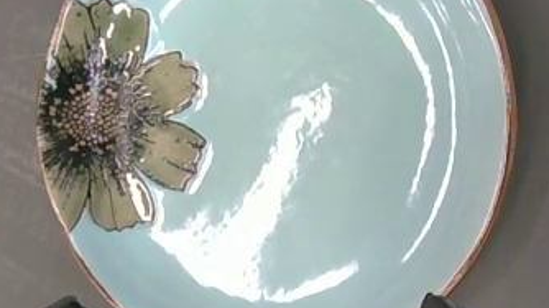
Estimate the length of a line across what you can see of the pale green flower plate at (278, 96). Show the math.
Actual span ≈ 19.6 cm
Edges: (64, 225), (492, 11)
Apparent span = √((492 - 64)² + (225 - 11)²) = 479 px
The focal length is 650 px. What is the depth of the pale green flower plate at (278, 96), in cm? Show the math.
Depth = focal length × actual span / apparent span = 650 × 19.6 / 479 = 26.6 cm
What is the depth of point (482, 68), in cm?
23.3
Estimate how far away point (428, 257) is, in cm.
25.3
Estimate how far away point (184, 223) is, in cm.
28.8
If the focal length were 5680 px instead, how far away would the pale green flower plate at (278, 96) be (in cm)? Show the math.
Depth = focal length × actual span / apparent span = 5680 × 19.6 / 479 = 232.4 cm
